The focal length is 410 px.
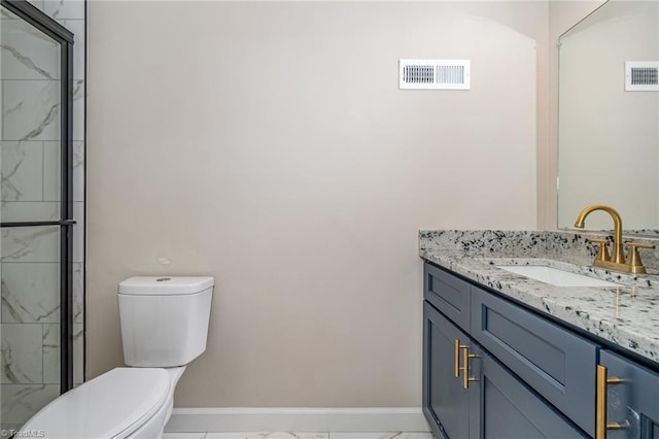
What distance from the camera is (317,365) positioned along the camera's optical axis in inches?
75.8

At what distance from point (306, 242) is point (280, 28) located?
100 cm

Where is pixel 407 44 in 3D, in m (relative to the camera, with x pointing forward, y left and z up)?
(1.91, -0.36, 0.81)

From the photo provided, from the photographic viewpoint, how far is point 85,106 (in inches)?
73.7

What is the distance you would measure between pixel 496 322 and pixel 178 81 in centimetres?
165

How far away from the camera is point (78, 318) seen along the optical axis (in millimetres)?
1886

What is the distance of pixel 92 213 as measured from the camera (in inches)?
74.1

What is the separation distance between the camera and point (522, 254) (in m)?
1.92

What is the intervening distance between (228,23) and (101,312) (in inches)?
57.3

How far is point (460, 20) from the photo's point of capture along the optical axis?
75.4 inches

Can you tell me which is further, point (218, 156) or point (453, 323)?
point (218, 156)

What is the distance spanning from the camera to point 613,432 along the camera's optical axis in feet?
2.27

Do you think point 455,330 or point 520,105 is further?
point 520,105

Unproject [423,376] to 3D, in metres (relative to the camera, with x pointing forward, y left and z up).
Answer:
(1.89, -0.43, -0.72)

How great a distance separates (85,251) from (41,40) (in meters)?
0.91

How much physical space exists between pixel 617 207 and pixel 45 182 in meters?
2.25

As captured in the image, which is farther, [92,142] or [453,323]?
[92,142]

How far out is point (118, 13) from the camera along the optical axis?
1.88 m

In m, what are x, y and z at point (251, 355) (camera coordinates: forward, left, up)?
(1.92, 0.36, -0.63)

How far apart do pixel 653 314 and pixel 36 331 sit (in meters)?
2.05

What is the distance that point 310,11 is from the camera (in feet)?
6.23
